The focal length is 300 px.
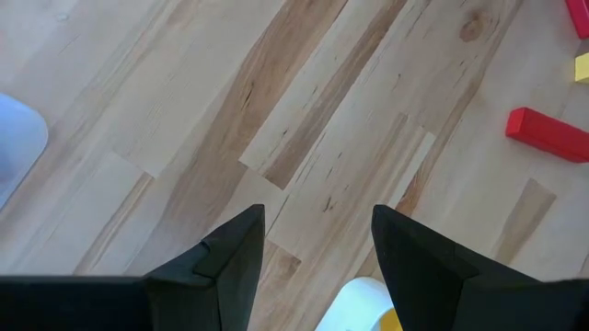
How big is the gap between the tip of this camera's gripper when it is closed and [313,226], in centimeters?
14.0

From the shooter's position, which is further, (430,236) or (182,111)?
(182,111)

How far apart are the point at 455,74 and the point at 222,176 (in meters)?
0.227

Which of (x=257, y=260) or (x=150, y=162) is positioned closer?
(x=257, y=260)

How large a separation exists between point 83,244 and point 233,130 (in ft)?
0.472

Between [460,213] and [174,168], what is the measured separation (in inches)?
9.71

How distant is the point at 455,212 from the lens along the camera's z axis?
0.856 feet

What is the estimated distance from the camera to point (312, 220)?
0.247m

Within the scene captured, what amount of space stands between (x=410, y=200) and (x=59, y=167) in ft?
0.936

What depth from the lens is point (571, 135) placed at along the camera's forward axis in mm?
262

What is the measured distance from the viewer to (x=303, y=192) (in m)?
0.248

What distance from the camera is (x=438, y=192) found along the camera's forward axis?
26.1cm

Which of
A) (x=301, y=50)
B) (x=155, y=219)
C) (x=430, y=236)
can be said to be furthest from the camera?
(x=301, y=50)

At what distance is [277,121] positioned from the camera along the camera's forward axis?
25.0cm

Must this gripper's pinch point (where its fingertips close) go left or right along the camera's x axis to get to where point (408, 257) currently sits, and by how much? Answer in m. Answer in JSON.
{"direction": "right", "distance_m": 0.020}

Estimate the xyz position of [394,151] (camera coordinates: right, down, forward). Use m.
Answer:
(0.085, -0.015, 0.259)

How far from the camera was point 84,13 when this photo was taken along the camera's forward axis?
0.239 meters

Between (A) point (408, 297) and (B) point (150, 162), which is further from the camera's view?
(B) point (150, 162)

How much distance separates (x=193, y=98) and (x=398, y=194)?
19.0 centimetres

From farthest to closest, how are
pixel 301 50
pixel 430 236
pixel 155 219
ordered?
pixel 301 50
pixel 155 219
pixel 430 236

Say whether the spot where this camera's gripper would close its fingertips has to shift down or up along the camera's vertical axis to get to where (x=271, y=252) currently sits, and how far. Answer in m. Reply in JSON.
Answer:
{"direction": "down", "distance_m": 0.049}

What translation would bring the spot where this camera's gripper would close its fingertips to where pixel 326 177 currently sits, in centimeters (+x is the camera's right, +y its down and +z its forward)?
(1.5, -1.1, 14.1)

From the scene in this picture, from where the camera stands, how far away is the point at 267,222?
0.796 ft

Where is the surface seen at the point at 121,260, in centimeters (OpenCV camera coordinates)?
(-13.4, 7.1, 22.8)

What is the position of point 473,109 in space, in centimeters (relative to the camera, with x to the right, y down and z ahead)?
(16.2, -5.3, 27.0)

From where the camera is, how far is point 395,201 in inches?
10.07

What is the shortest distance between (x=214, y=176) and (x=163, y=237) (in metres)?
0.062
